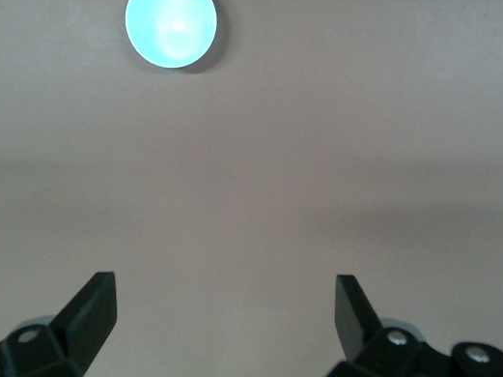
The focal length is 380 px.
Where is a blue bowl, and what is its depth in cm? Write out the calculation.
Position in the image: (171, 18)
Edge pixels: (125, 19), (216, 19)
Size in pixels = 216 - 125 = 91 px
True size ~ 11.9 cm
Distance from the camera = focal length * true size / size in pixels = 380 * 11.9 / 91 = 49.7 cm
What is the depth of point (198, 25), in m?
0.52
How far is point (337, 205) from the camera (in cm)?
55.3
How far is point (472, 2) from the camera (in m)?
0.51
